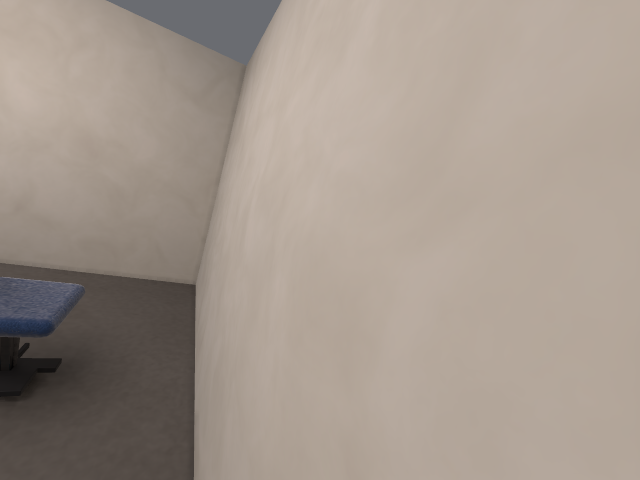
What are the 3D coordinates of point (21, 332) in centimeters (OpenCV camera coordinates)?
(-142.2, 44.1, 134.0)

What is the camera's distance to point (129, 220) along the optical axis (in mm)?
3032

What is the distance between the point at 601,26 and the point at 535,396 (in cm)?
32.2

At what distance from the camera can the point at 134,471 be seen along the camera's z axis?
1335 millimetres

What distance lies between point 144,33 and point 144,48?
0.421 feet

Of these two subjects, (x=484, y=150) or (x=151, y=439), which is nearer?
(x=484, y=150)

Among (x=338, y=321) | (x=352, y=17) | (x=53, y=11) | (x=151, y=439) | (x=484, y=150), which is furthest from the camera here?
(x=53, y=11)

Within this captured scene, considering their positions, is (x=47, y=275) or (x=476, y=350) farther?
(x=47, y=275)

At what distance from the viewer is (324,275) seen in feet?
1.964

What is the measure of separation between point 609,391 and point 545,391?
0.134ft

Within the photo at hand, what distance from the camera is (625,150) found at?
0.215m

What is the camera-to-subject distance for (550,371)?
0.229m

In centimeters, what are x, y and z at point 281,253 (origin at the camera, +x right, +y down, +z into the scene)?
(-11.9, 4.2, 87.0)

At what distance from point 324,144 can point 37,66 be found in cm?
328.5

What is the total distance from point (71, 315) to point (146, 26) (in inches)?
106.10

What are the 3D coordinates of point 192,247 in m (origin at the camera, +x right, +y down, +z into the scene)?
(-1.519, 0.089, 3.353)

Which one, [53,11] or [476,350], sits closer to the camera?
[476,350]

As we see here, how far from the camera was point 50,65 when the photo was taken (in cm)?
249.4

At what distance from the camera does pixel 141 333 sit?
230.7cm

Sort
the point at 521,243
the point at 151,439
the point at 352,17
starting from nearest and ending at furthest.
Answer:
the point at 521,243 < the point at 352,17 < the point at 151,439

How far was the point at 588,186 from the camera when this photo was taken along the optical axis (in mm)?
230

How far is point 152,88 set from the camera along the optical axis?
2.815 m

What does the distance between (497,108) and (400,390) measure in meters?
0.357
